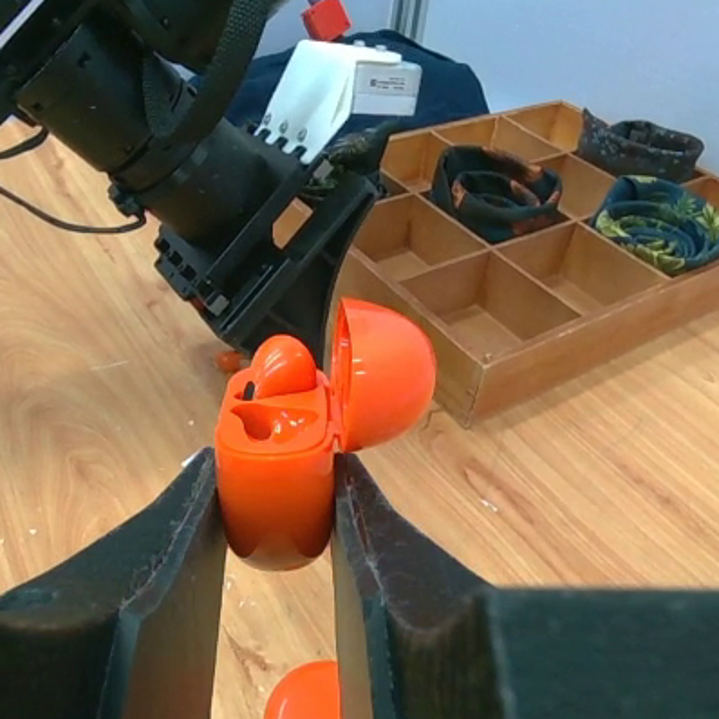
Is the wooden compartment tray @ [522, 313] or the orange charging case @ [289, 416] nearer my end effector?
The orange charging case
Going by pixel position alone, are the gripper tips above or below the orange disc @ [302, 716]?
Above
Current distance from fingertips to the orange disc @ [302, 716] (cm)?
~16 cm
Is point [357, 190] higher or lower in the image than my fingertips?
Higher
